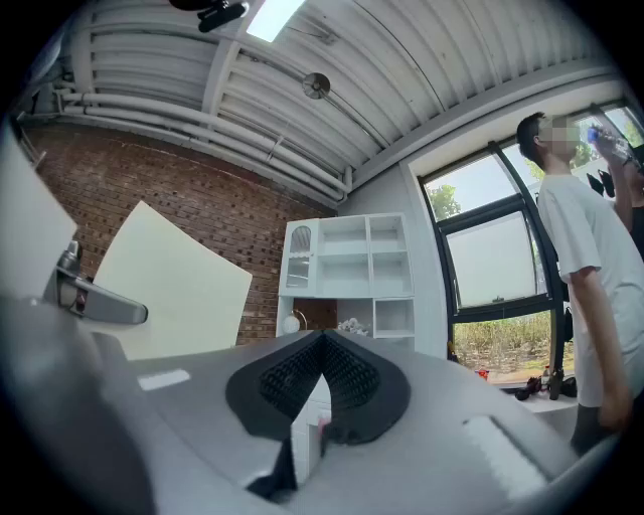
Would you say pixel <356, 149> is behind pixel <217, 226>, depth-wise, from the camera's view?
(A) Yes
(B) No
A
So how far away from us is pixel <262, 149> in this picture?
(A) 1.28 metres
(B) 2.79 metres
A
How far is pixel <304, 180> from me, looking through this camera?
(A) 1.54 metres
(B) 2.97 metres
A
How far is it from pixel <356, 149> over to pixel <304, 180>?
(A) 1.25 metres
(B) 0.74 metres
B
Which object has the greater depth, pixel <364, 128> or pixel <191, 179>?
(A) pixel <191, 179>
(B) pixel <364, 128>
B
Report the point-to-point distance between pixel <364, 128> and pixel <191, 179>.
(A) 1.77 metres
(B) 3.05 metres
A
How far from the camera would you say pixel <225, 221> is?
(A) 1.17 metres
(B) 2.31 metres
A
